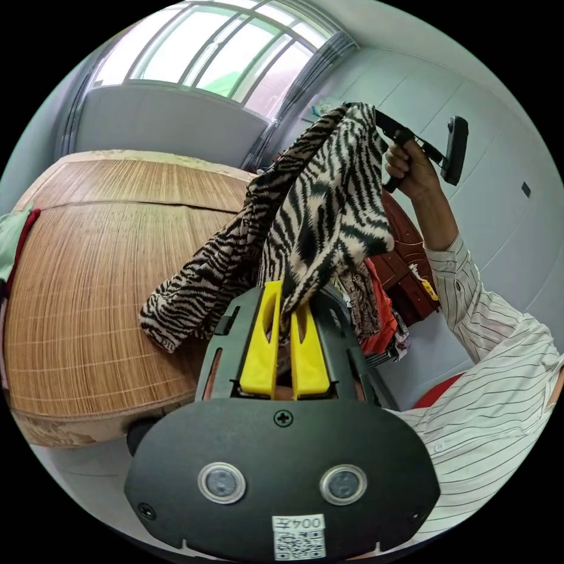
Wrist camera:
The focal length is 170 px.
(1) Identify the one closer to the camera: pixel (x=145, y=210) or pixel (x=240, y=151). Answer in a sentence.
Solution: Pixel (x=145, y=210) is nearer the lens.
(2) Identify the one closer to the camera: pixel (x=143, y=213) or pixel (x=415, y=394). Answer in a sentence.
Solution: Pixel (x=143, y=213) is nearer the lens.
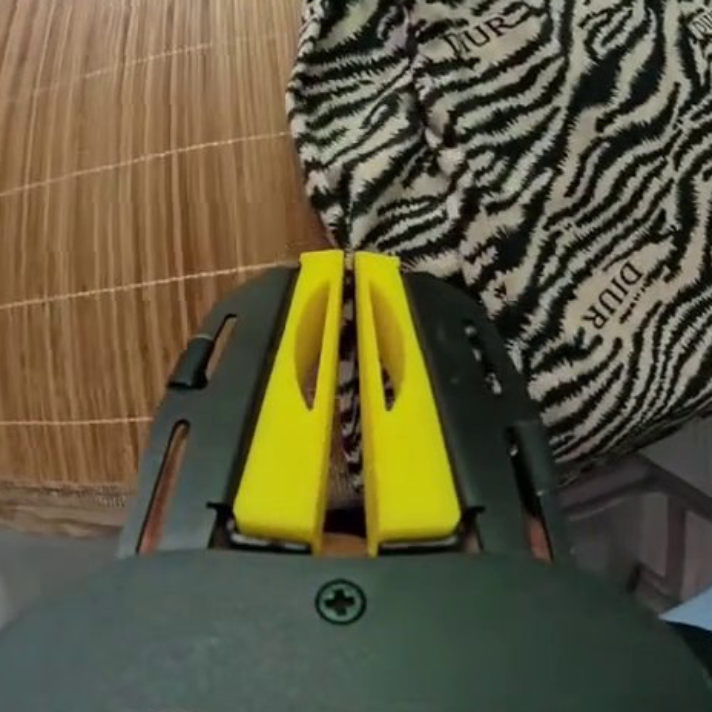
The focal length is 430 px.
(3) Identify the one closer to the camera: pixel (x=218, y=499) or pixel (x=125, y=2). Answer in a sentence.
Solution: Pixel (x=218, y=499) is nearer the lens.
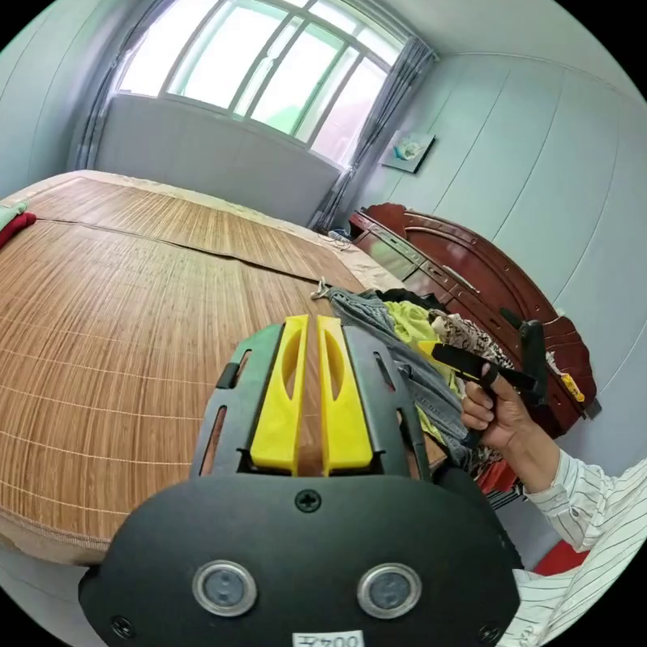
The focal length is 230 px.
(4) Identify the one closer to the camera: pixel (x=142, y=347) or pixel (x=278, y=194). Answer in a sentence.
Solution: Pixel (x=142, y=347) is nearer the lens.
